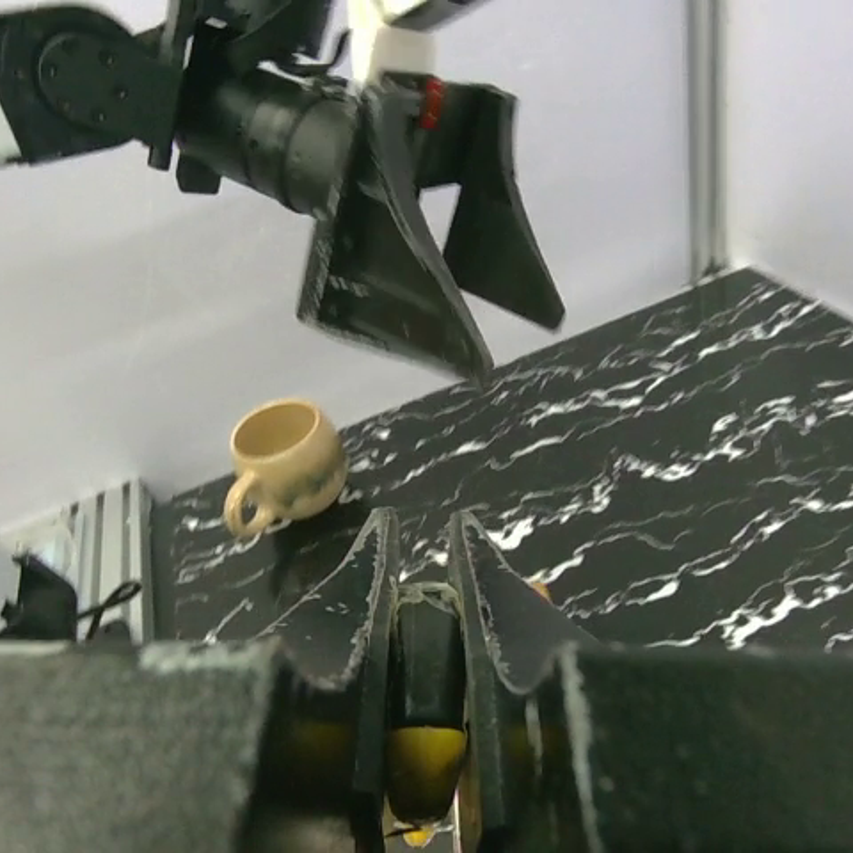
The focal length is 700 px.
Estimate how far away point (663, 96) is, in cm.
74.0
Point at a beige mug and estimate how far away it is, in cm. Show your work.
Position in the image: (290, 461)
Opposite edges: (236, 477), (341, 442)
Apparent size = sqrt((341 - 236)**2 + (477 - 442)**2) = 111 px
True size ~ 9.6 cm
Distance from the camera = focal length * true size / apparent size = 700 * 9.6 / 111 = 60.5 cm
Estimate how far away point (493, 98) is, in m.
0.34
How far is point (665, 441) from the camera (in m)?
0.62
